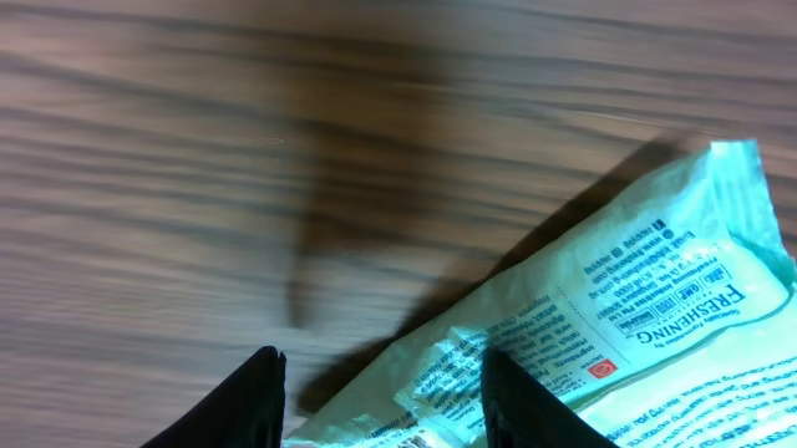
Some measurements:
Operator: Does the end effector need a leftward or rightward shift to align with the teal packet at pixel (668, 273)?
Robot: right
